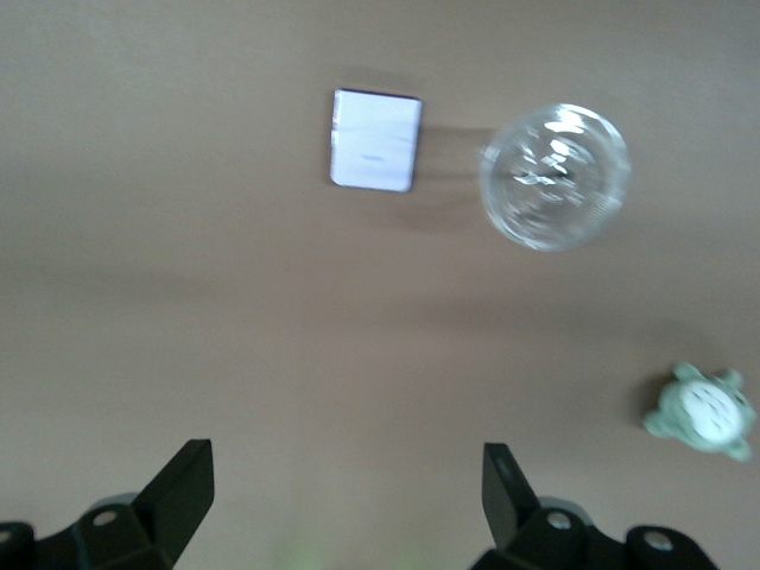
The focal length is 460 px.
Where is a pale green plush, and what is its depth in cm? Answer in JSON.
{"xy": [703, 412], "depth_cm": 48.5}
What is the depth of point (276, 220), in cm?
46.4
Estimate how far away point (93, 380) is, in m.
0.52
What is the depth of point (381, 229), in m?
0.47
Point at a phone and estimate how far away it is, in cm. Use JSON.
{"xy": [375, 125], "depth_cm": 42.2}
